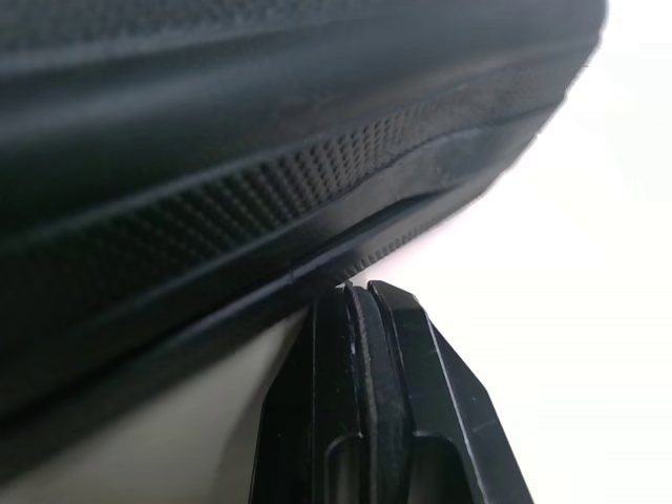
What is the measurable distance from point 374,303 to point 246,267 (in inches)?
1.01

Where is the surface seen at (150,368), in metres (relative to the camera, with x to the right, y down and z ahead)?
(-0.029, 0.018, 0.066)

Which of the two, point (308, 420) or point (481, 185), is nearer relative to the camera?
point (308, 420)

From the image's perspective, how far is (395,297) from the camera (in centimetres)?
7.9

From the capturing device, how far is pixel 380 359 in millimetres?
64

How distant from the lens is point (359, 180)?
64mm

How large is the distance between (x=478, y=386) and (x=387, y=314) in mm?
19

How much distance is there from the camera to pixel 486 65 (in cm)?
6.0

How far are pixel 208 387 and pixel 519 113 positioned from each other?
0.08 metres

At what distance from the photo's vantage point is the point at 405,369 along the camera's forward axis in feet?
0.20

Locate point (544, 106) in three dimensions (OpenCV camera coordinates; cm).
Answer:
(4.1, -2.9, 8.0)

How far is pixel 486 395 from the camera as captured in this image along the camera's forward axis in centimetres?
6.0

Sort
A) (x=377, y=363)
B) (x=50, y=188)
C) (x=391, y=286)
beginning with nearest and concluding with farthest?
(x=50, y=188), (x=377, y=363), (x=391, y=286)

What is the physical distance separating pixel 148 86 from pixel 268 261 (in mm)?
30

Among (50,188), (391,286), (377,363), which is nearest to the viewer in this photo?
(50,188)

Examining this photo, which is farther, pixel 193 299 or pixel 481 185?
pixel 481 185

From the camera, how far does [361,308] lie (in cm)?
7.4

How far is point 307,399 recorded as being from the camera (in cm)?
6.0

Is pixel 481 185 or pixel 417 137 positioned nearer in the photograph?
pixel 417 137

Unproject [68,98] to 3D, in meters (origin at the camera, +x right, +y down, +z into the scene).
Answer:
(-0.026, -0.015, 0.040)

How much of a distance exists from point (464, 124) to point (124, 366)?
0.221 feet

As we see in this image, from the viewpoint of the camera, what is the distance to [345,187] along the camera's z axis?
0.06 meters

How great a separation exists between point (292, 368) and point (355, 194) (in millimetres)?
29
